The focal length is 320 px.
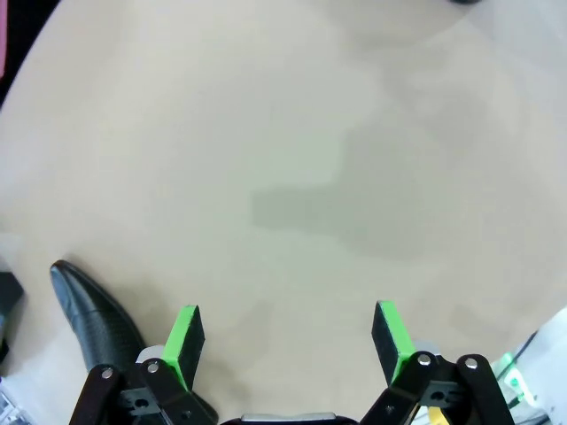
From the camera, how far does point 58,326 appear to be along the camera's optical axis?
0.357 meters

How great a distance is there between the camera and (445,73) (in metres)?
0.201

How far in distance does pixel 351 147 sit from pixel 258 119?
73 millimetres

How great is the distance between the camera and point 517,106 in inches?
7.65

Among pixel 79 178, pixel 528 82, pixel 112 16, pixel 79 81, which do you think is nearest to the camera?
pixel 528 82

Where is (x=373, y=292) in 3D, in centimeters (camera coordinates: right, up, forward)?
(7.5, -6.2, 25.9)

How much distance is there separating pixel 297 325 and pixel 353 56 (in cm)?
22.9

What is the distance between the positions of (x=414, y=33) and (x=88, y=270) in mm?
387

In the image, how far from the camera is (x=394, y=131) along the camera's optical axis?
0.221m

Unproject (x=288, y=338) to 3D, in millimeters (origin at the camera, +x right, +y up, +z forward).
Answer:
(5, -112, 287)

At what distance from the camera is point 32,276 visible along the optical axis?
34.0cm

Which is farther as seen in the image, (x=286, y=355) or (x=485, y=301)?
(x=286, y=355)

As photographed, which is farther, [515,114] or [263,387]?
[263,387]

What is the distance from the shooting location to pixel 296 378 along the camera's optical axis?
30.0 cm

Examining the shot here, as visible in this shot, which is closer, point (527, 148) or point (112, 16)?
point (527, 148)

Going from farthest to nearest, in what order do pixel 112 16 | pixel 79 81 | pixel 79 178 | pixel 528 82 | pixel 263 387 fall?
pixel 263 387, pixel 79 178, pixel 79 81, pixel 112 16, pixel 528 82

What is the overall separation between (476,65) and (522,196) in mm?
111

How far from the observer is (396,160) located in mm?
226

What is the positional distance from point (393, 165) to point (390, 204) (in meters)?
0.030

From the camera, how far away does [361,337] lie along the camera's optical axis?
0.895 ft

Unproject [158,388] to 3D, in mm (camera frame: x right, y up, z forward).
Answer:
(-39, -53, 85)

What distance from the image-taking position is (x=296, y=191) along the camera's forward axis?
9.71 inches

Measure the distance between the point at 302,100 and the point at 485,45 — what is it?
0.501 ft
